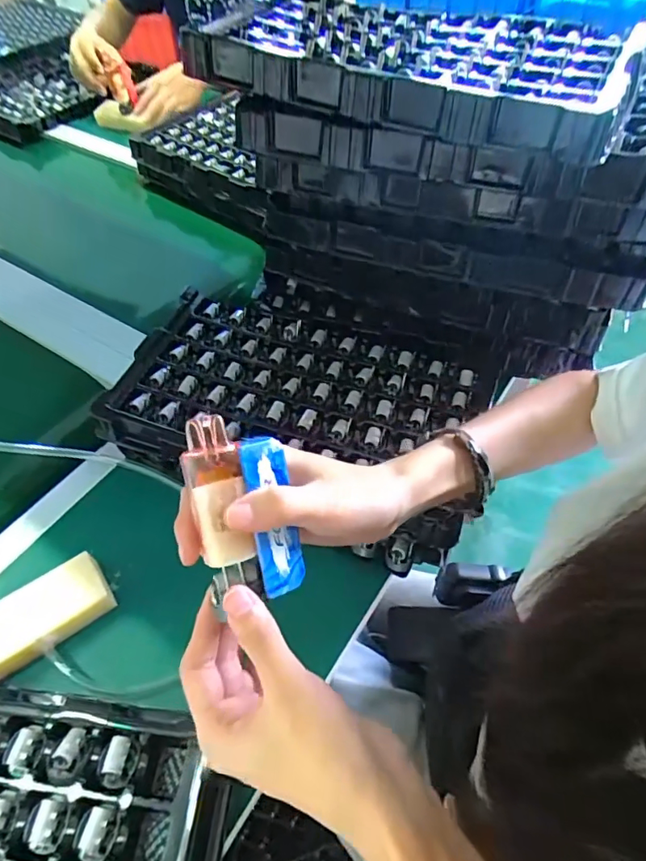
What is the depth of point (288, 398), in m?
0.496
